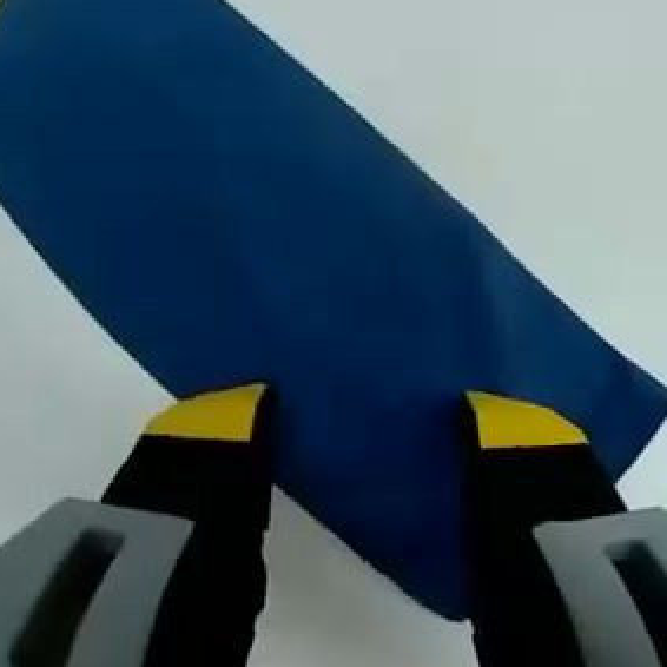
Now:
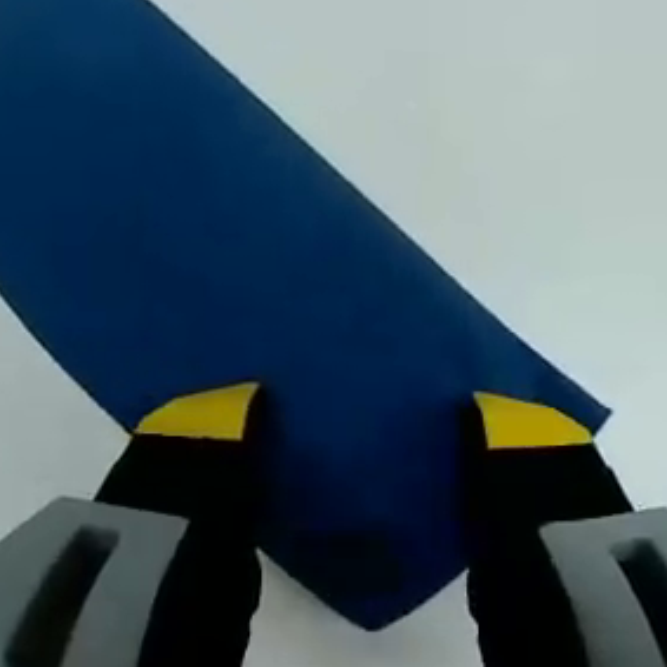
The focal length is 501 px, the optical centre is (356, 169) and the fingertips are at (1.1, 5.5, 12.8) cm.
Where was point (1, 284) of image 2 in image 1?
[61, 271]
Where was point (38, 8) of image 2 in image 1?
out of view
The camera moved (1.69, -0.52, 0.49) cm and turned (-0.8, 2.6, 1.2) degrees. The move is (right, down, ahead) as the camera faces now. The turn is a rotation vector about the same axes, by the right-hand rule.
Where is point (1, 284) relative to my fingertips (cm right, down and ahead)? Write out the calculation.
Same point in image 1: (61, 271)
Lens distortion: too large to triangulate
Depth ≈ 13.3 cm
Right of the camera ≈ -11.8 cm
Down from the camera ≈ 3.8 cm
From the fingertips = (right, down, depth) - fingertips = (-11.8, 3.8, 13.3) - (1.1, 5.5, 12.8) = (-12.9, -1.7, 0.5) cm
If I closed now, would that point be between the fingertips? no
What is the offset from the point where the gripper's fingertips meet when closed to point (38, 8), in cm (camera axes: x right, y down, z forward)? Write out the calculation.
Same point in image 1: out of view, so can't triangulate
Depth ≈ 20.0 cm
Right of the camera ≈ -15.6 cm
Down from the camera ≈ -7.9 cm
From the fingertips = (right, down, depth) - fingertips = (-15.6, -7.9, 20.0) - (1.1, 5.5, 12.8) = (-16.7, -13.4, 7.2) cm
If I closed now, would that point be between the fingertips? no
